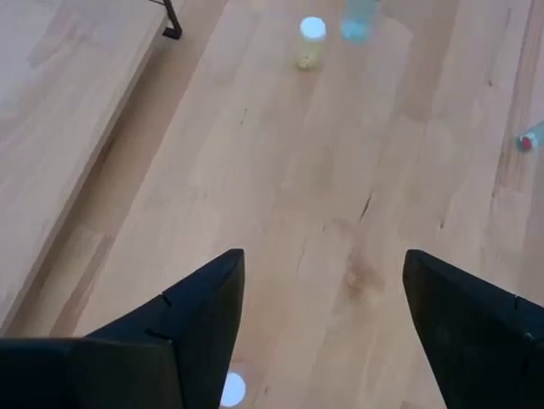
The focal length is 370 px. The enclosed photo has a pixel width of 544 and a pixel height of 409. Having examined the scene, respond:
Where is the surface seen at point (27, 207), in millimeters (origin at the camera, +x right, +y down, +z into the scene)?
(-226, 3, 350)

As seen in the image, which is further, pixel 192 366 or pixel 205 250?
pixel 205 250

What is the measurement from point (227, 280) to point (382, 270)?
33.6 cm

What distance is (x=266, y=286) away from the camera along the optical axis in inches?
15.14

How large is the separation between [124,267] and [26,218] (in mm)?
98

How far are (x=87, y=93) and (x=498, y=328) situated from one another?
412 millimetres

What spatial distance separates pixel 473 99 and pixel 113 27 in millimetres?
426

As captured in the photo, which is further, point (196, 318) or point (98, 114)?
point (98, 114)

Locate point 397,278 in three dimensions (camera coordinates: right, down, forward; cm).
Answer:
(13.6, 7.9, 39.1)

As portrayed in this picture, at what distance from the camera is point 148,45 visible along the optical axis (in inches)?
15.57

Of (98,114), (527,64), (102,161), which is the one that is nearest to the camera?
(98,114)

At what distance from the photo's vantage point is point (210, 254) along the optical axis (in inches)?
15.39

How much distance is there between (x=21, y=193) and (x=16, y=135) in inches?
2.35

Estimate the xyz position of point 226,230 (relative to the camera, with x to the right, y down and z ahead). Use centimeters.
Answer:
(-4.8, 2.7, 39.8)

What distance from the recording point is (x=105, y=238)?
39.0 cm

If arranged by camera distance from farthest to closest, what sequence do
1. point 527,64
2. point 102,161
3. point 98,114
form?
point 527,64, point 102,161, point 98,114

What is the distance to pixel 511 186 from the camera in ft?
1.382

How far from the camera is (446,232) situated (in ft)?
1.330

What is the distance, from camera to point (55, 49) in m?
0.390

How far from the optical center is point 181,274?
0.384 m

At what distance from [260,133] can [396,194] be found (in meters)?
0.170

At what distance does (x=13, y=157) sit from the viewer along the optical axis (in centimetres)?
36.1
